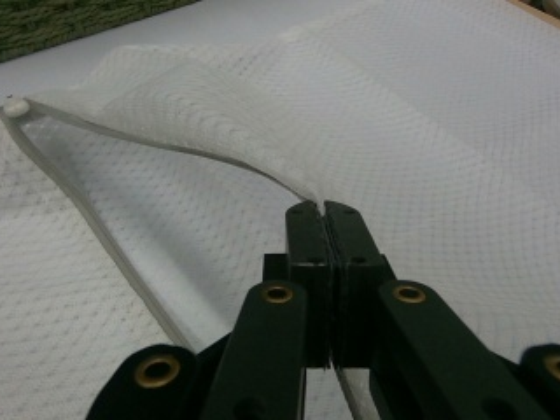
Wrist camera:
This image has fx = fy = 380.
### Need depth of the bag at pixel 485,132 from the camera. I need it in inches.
10.0 in

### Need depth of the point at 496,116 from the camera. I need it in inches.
10.4 in

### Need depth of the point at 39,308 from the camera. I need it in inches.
6.6 in

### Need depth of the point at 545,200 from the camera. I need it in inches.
8.8 in

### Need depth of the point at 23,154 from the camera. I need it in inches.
7.7 in

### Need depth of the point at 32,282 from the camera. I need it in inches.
6.9 in

